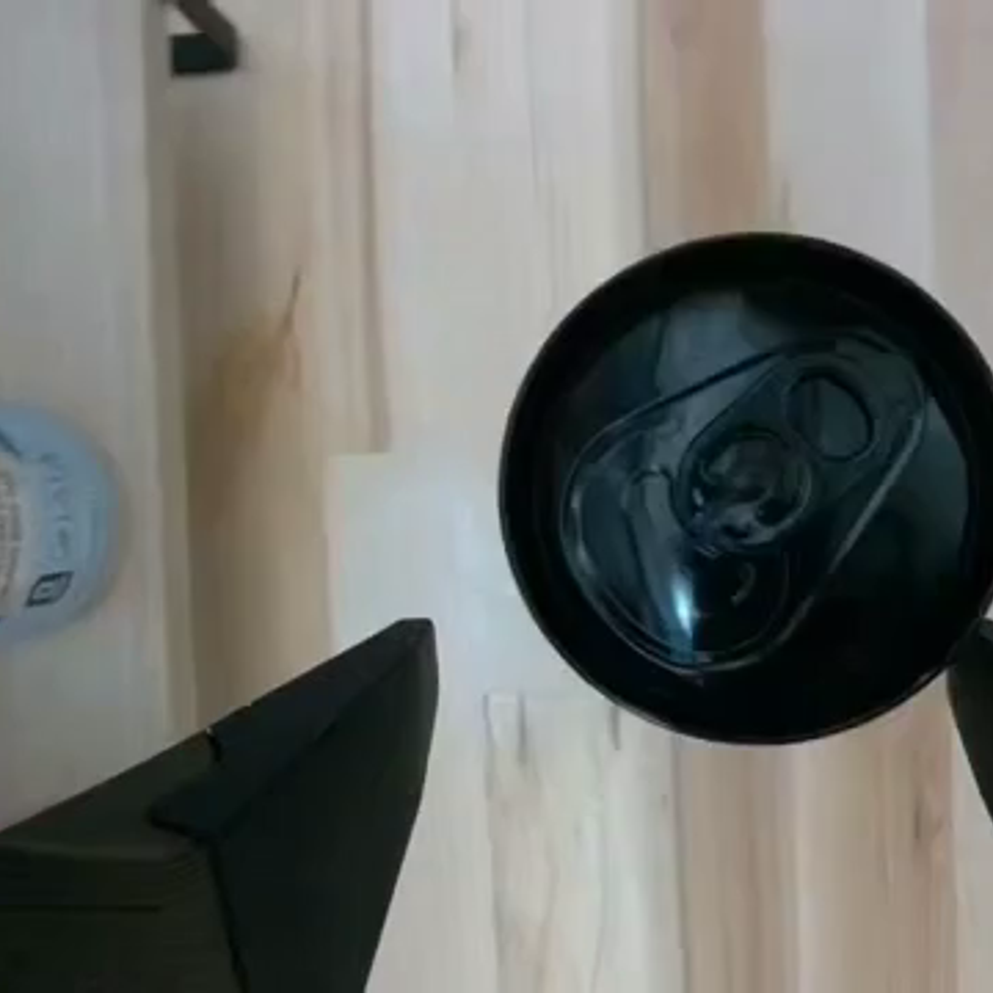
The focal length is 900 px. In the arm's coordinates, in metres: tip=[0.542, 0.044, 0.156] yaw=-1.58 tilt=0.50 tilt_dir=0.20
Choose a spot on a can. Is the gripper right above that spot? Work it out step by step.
Can: at (762, 489)
Going straight down, the gripper lands at: (694, 660)
Error right in the image ≈ 0.008 m
Error up in the image ≈ 0.018 m
Image right, in the arm's axes = (cos(yaw), sin(yaw)) = (cos(-1.58), sin(-1.58)) = (-0.009, -1.000)
Image up, in the arm's axes = (-sin(yaw), cos(yaw)) = (1.000, -0.009)
Move = error right × image right + error up × image up = 0.008 × (-0.009, -1.000) + 0.018 × (1.000, -0.009) = (0.018, -0.008) m
New position = tip + move = (0.542, 0.044) + (0.018, -0.008) = (0.560, 0.036) m
Length of the move = √(0.018² + (-0.008)²) = 0.01970 m
Lined up (within 0.02 m)? 0.01970 < 0.02, so yes
